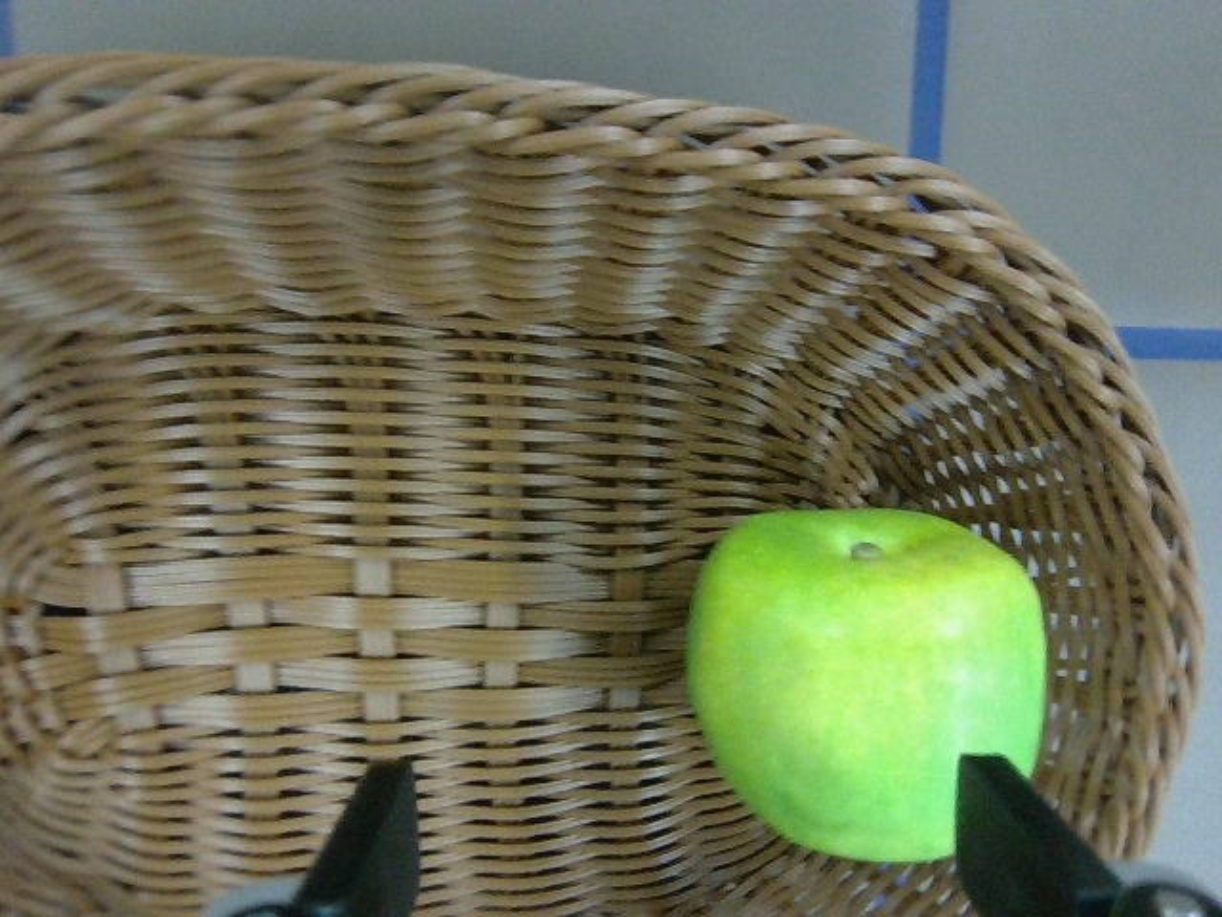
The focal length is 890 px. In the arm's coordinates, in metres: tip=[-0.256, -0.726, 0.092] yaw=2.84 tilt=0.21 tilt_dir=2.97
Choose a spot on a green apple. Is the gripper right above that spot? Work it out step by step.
Green apple: pixel (867, 640)
Where the gripper would land: (593, 644)
Gap right in the image ≈ 0.044 m
Gap up in the image ≈ 0.018 m
Image right, in the arm's axes = (cos(yaw), sin(yaw)) = (cos(2.84), sin(2.84)) = (-0.955, 0.297)
Image up, in the arm's axes = (-sin(yaw), cos(yaw)) = (-0.297, -0.955)
Move = gap right × image right + gap up × image up = 0.044 × (-0.955, 0.297) + 0.018 × (-0.297, -0.955) = (-0.047, -0.004) m
Goal = tip + move = (-0.256, -0.726) + (-0.047, -0.004) = (-0.303, -0.730) m
Length of the move = √((-0.047)² + (-0.004)²) = 0.047 m
Lined up (within 0.02 m)? 0.047 ≥ 0.02, so no
